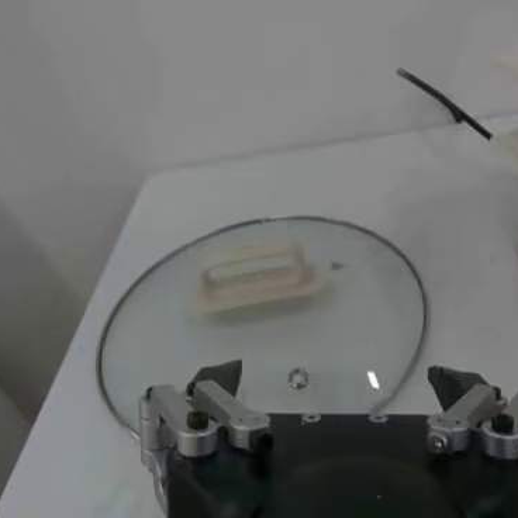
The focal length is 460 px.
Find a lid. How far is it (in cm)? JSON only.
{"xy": [289, 293], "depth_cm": 36.9}
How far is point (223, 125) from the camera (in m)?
0.627
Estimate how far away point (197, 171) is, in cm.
64.3
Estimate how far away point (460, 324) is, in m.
0.366
